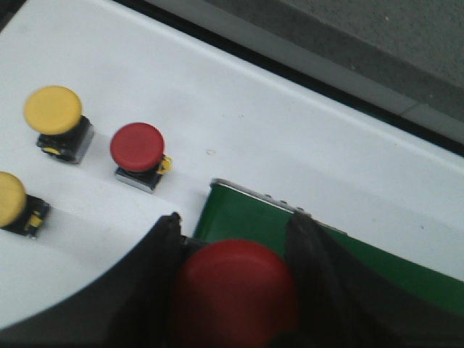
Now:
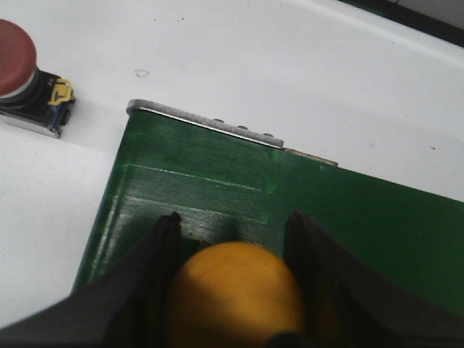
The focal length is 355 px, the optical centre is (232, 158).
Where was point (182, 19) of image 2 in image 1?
[241, 115]
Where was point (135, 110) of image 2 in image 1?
[215, 185]
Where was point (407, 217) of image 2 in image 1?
[393, 278]
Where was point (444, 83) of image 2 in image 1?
[434, 178]
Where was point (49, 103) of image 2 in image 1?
[157, 172]
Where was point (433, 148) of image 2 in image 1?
[422, 227]
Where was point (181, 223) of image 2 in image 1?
hidden
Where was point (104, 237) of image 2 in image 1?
hidden
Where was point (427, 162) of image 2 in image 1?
[417, 238]
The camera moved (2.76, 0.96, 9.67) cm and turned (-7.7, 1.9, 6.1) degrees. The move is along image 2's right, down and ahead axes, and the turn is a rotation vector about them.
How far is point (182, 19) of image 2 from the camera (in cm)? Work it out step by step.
Match in image 1: (241, 115)
Lens distortion: small
Corrected for the turn = (241, 115) rotated by (7.7, -1.9, -6.1) degrees = (222, 65)
Shift in y = 65 - 19 = 46 px
Pixels from centre = 65 - 158 = -93 px
Depth = (focal length · move down - pixels from centre · move ahead) / shift = (355 · 0.96 - (-93) · 9.67) / 46 = (340.8 - (-899.31)) / 46 = 1240.11 / 46 = 27.0 cm
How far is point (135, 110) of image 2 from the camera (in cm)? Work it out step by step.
Match in image 1: (215, 185)
Lens distortion: small
Corrected for the turn = (215, 185) rotated by (7.7, -1.9, -6.1) degrees = (204, 140)
Shift in x = 204 - 135 = 69 px
Pixels from centre = 204 - 232 = -28 px
Depth = (focal length · move right - pixels from centre · move ahead) / shift = (355 · 2.76 - (-28) · 9.67) / 69 = (979.8 - (-270.76)) / 69 = 1250.56 / 69 = 18.1 cm
